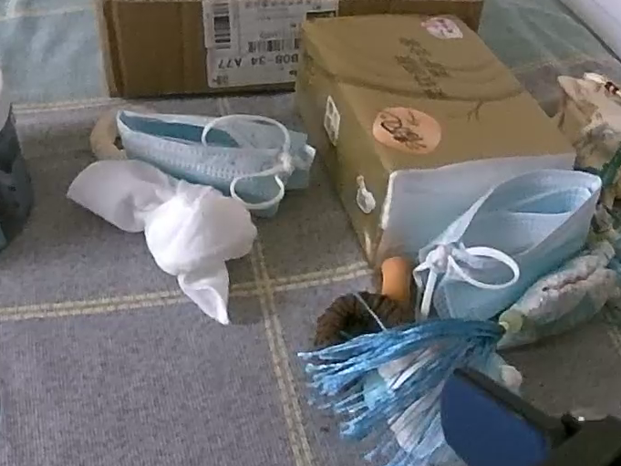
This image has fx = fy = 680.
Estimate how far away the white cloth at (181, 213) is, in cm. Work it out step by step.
Actual span: about 3.6 cm
Endpoints: (149, 252), (205, 186)
Apparent span = sqrt((205 - 149)^2 + (252 - 186)^2) = 87 px
Distance from the camera = focal length * actual span / apparent span = 680 * 3.6 / 87 = 28.1 cm
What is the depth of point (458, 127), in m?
0.278
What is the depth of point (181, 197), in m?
0.284
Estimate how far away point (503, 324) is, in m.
0.243
